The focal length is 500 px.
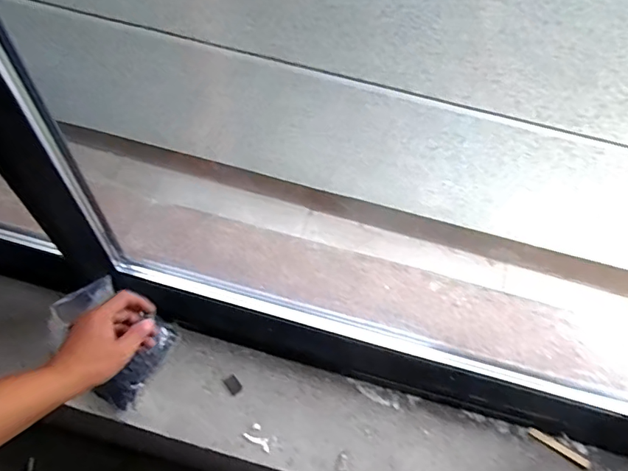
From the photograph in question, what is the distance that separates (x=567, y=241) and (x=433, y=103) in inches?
29.58

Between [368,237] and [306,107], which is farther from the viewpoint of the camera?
[368,237]

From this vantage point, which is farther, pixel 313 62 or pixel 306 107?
pixel 306 107

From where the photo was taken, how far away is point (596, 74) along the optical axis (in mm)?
1199

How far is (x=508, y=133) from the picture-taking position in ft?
4.575

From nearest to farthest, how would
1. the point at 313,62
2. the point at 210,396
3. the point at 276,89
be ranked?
the point at 210,396 < the point at 313,62 < the point at 276,89

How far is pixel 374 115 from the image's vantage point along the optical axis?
1513 millimetres

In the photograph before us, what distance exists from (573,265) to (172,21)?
1.567 metres

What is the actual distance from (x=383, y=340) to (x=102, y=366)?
491 mm

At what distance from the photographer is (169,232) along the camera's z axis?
3.429ft

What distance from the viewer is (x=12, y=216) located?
3.887 feet

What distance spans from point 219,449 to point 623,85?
47.97 inches

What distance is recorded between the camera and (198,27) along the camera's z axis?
140.2 cm

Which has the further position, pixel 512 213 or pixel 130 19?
pixel 512 213

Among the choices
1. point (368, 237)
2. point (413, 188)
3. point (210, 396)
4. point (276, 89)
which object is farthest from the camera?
point (368, 237)

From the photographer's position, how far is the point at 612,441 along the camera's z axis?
34.32 inches

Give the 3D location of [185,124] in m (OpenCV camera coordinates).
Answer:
(-0.475, -0.410, 1.844)

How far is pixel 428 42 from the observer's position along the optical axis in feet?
4.089

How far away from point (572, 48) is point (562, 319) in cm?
63.9

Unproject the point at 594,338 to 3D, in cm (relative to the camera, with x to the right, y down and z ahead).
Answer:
(96.9, 35.8, 172.5)

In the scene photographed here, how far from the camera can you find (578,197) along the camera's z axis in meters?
1.566

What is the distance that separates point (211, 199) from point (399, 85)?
0.929 metres

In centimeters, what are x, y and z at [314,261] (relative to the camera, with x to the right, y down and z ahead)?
(0.1, 5.5, 104.2)
